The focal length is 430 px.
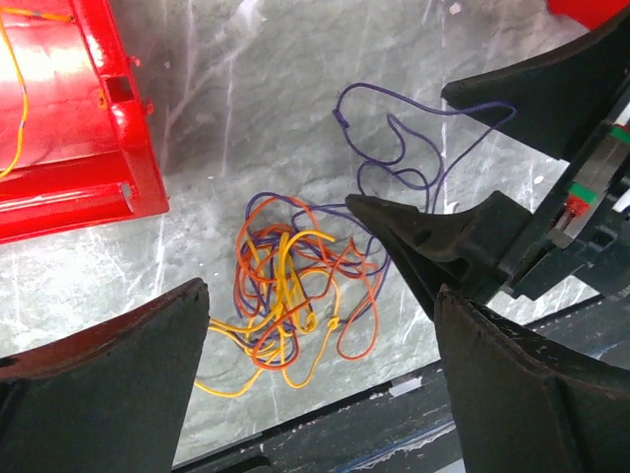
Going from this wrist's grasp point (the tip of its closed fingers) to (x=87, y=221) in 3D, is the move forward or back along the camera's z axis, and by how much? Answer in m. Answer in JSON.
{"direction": "forward", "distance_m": 0.034}

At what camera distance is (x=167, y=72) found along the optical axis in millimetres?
207

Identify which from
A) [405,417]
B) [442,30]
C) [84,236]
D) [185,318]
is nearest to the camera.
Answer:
[185,318]

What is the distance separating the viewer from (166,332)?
0.114m

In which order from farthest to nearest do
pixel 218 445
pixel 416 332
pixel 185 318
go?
pixel 416 332 > pixel 218 445 > pixel 185 318

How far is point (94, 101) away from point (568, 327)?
41.7 centimetres

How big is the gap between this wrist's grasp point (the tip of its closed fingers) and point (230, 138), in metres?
0.114

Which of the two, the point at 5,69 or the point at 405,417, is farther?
the point at 405,417

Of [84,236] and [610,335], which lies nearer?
[84,236]

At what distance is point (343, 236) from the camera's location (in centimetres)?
27.0

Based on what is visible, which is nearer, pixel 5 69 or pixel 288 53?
pixel 5 69

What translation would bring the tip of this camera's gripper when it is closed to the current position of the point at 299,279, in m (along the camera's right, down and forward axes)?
(-0.012, 0.008, 0.119)

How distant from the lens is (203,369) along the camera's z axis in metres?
0.270

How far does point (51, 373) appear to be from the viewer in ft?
0.235

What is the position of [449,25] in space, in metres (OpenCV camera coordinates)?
(0.079, -0.124, 0.245)

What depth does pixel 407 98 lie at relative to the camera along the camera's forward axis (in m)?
0.252

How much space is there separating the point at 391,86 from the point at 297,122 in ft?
0.199

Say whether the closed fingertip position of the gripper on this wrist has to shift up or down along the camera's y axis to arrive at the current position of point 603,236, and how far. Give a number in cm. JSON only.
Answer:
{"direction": "up", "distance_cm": 1.8}

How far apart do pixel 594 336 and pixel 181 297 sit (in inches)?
17.07

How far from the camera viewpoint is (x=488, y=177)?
0.295 m

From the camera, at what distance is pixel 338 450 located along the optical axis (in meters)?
0.335

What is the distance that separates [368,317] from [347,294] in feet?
0.092

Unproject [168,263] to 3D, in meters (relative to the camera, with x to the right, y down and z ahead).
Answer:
(-0.080, 0.015, 0.239)

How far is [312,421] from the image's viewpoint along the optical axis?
31.6 cm

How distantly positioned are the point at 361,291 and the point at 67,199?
0.600 feet

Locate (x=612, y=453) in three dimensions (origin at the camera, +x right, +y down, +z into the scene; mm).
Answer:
(40, 29, 54)

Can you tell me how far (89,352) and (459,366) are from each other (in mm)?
91
